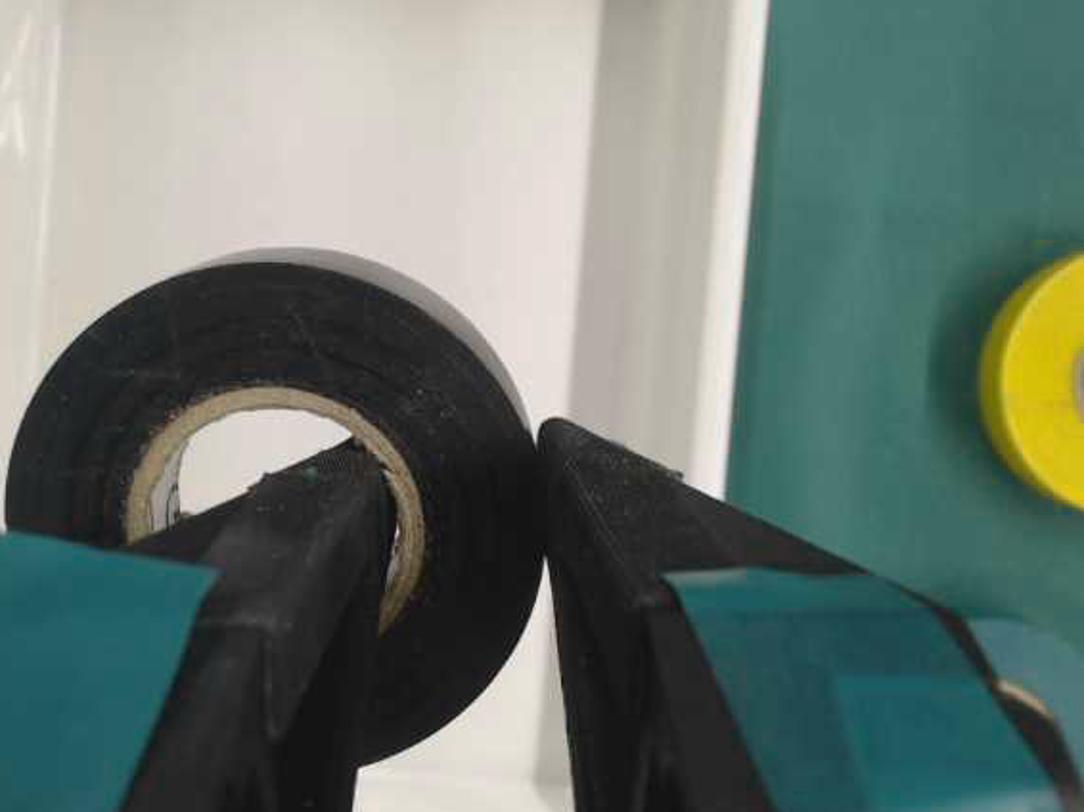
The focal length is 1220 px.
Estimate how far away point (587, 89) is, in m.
0.351
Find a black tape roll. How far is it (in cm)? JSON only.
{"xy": [261, 328], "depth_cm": 14.2}
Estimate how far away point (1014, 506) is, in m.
0.346
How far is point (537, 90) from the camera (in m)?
0.352
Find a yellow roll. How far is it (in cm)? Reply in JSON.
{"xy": [1035, 341], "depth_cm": 32.7}
